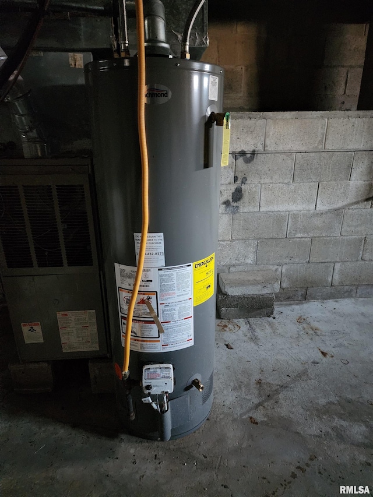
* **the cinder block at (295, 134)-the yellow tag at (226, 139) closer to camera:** the yellow tag
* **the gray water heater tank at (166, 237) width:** 0.44 m
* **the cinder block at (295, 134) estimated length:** 0.39 m
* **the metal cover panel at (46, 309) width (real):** 0.45 m
